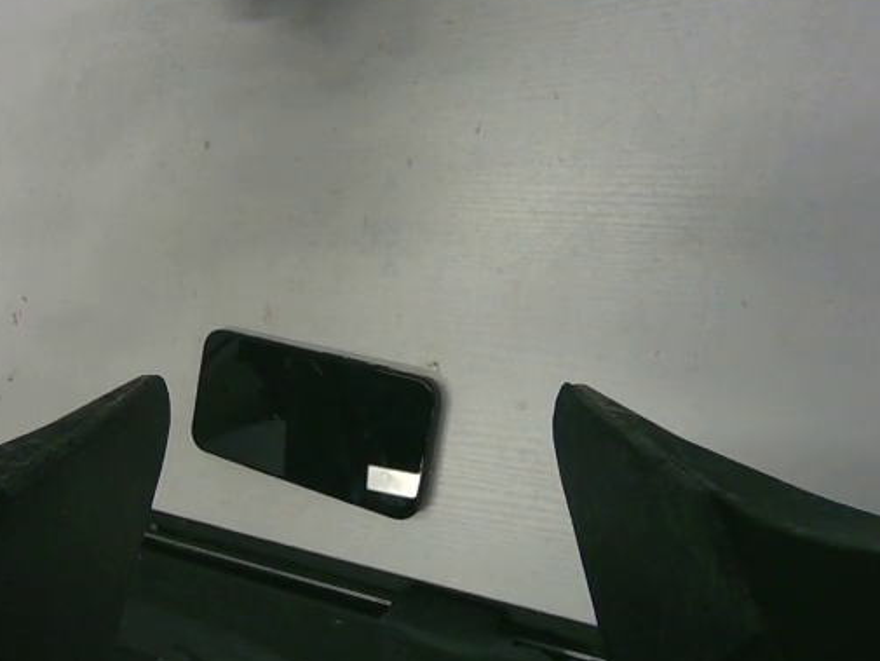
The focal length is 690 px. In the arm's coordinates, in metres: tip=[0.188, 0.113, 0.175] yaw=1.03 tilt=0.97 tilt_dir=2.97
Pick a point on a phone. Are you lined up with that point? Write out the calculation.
Phone: pixel (340, 426)
Going straight down, the gripper lands at: (551, 351)
Error right in the image ~ -0.104 m
Error up in the image ~ -0.040 m
Image right, in the arm's axes = (cos(yaw), sin(yaw)) = (cos(1.03), sin(1.03)) = (0.515, 0.857)
Image up, in the arm's axes = (-sin(yaw), cos(yaw)) = (-0.857, 0.515)
Move = error right * image right + error up * image up = -0.104 * (0.515, 0.857) + (-0.040) * (-0.857, 0.515) = (-0.019, -0.110) m
Target = tip + move = (0.188, 0.113) + (-0.019, -0.110) = (0.169, 0.003) m
Length of the move = sqrt((-0.019)**2 + (-0.110)**2) = 0.112 m
Lined up (within 0.02 m)? 0.112 >= 0.02, so no
